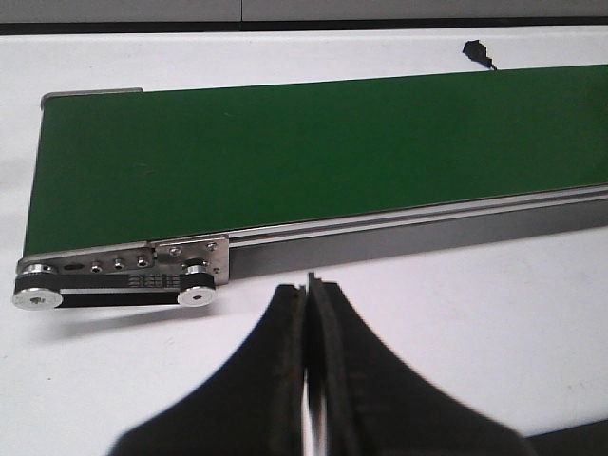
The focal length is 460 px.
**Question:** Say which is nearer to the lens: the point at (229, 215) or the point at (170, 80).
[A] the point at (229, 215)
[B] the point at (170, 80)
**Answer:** A

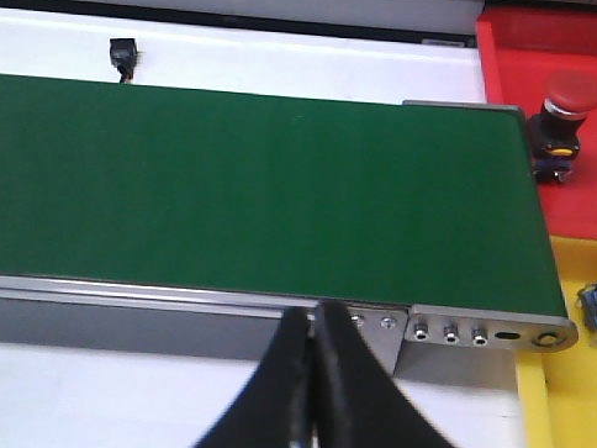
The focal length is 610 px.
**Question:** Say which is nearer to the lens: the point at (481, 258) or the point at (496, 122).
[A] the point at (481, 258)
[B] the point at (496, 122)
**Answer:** A

